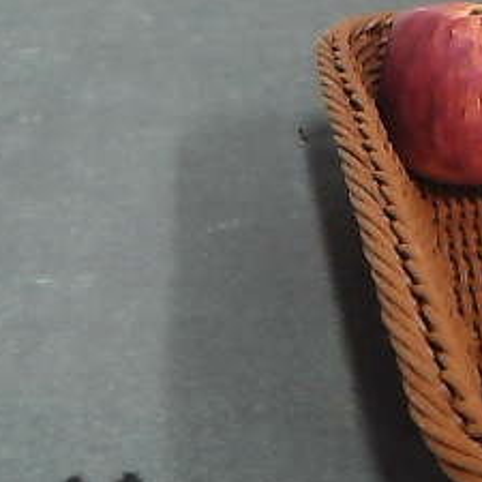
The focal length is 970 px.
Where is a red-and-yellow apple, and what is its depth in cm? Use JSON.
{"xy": [476, 71], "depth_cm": 35.3}
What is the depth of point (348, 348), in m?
0.331
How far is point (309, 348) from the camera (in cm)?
33.3
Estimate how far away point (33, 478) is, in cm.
29.0
